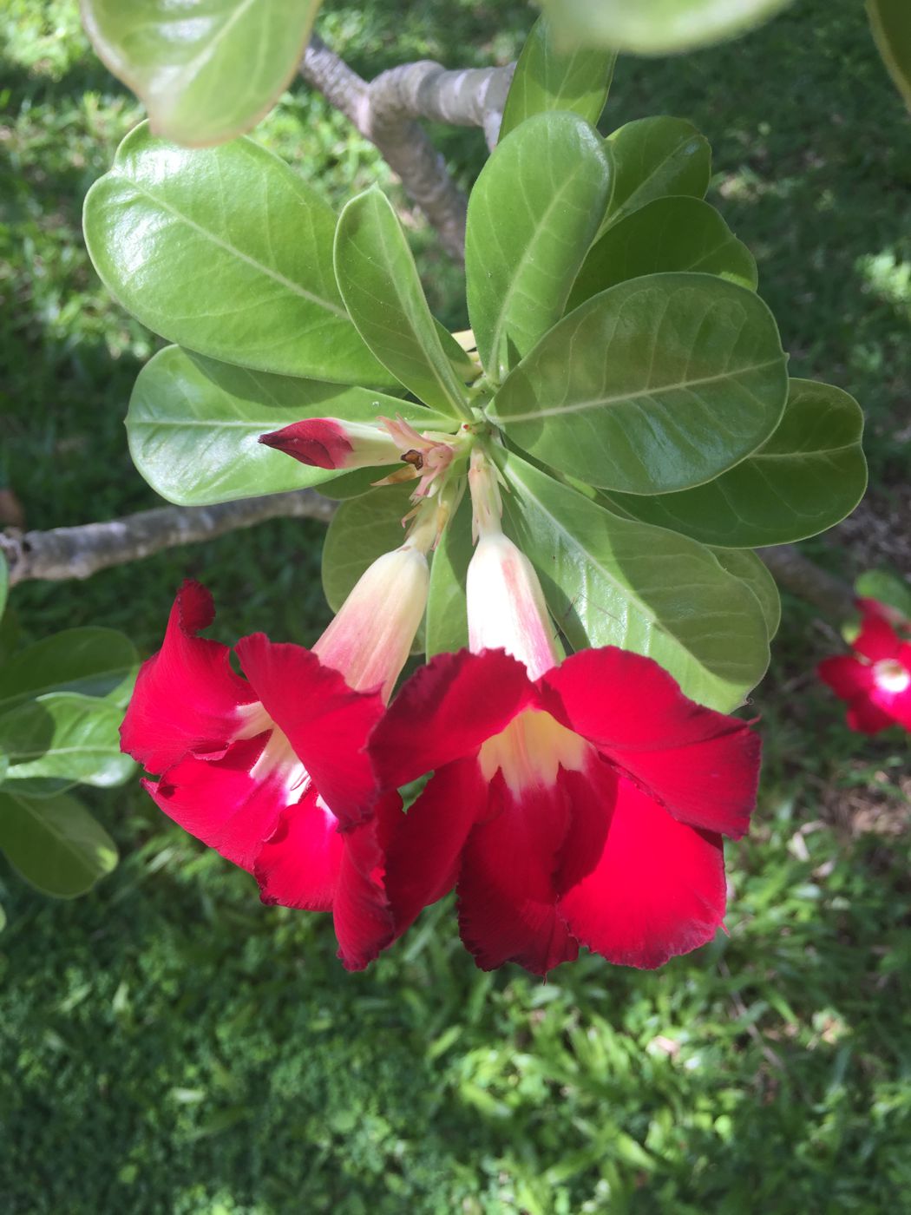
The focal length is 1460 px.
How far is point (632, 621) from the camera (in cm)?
28.8
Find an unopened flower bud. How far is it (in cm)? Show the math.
Pixel: (334, 443)
Opposite edges: (260, 436), (398, 451)
Apparent size = sqrt((398 - 260)^2 + (451 - 436)^2) = 139 px
Real size: about 2.6 cm
Depth = focal length * real size / apparent size = 1460 * 2.6 / 139 = 27.3 cm
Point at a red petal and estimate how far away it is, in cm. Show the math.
Pixel: (659, 737)
Opposite edges: (562, 664), (755, 804)
Apparent size = sqrt((755 - 562)^2 + (804 - 664)^2) = 238 px
Real size: about 3.9 cm
Depth = focal length * real size / apparent size = 1460 * 3.9 / 238 = 23.9 cm
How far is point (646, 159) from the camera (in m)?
0.32
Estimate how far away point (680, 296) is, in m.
0.26
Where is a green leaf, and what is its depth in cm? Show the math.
Pixel: (231, 422)
Opposite edges: (127, 431), (449, 419)
Apparent size = sqrt((449 - 127)^2 + (431 - 419)^2) = 322 px
Real size: about 7.3 cm
Depth = focal length * real size / apparent size = 1460 * 7.3 / 322 = 33.1 cm
